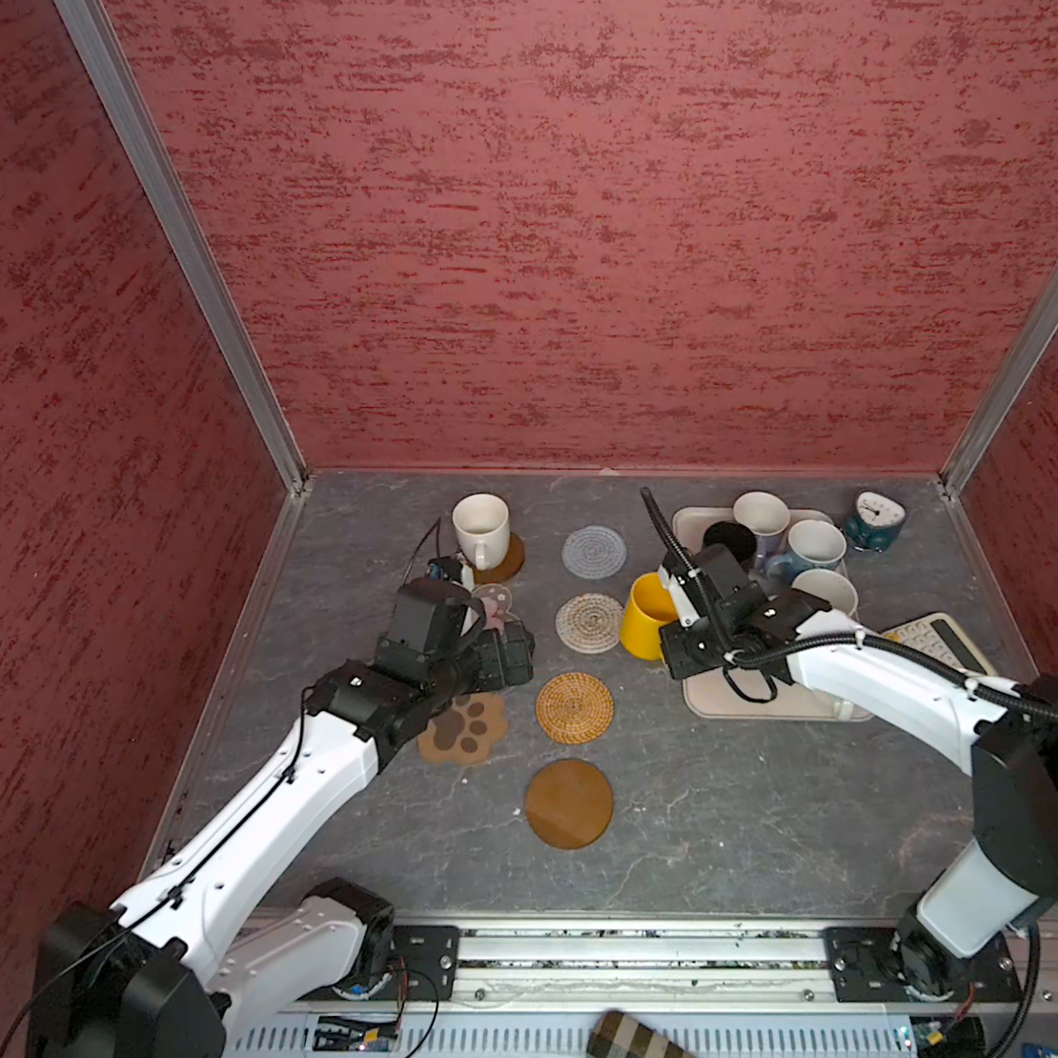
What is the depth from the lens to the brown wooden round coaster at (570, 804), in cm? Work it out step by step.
Edge pixels: (570, 759), (570, 848)
Real span: about 10.6 cm
Span in pixels = 848 - 759 = 89 px
Focal length: about 690 px
Distance from the camera = focal length * real span / span in pixels = 690 * 10.6 / 89 = 82.2 cm
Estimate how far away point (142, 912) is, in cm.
41.4
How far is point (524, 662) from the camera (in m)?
0.736
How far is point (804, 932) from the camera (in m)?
0.788
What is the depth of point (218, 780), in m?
0.898
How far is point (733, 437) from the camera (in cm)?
120.3
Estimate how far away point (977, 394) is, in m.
1.136
